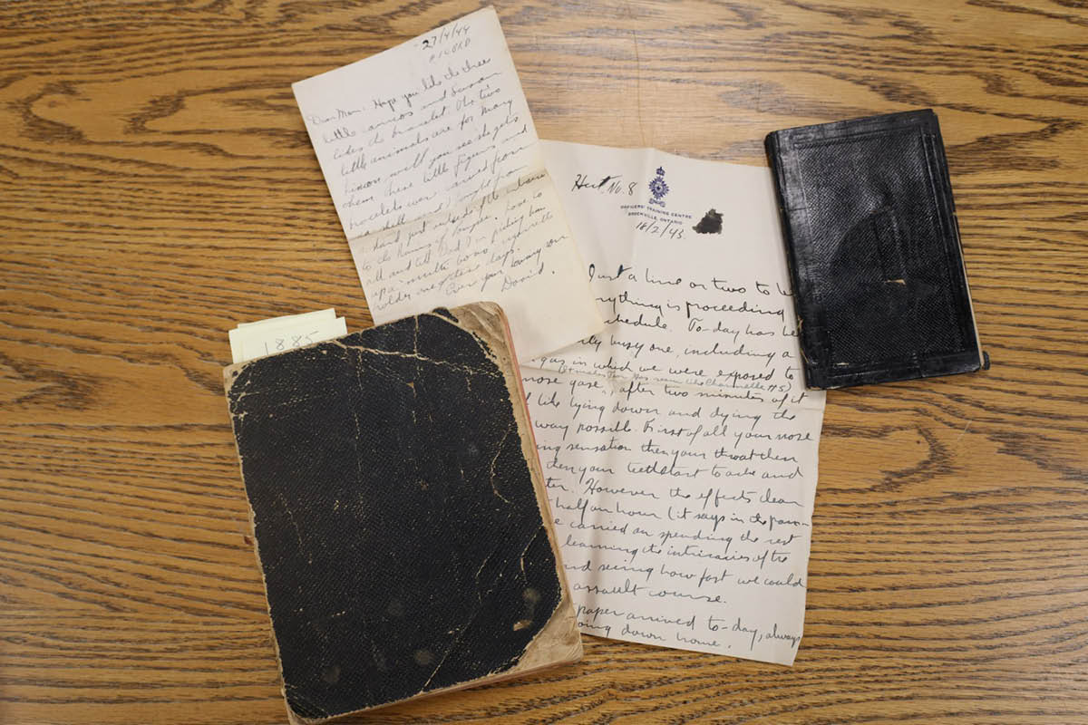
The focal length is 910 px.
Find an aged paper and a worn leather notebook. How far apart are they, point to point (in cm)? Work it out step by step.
Aged paper: pixel (679, 410), depth ≈ 47.0 cm
Worn leather notebook: pixel (872, 251), depth ≈ 46.0 cm
Offset across the image ≈ 12.5 cm
Depth offset = 47.0 - 46.0 = 1.0 cm
Straight-line distance = √(offset across the image² + depth offset²) = √(12.5² + 1.0²) = 12.5 cm
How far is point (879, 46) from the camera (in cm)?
47.5
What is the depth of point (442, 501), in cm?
44.0
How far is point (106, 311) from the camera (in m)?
0.475
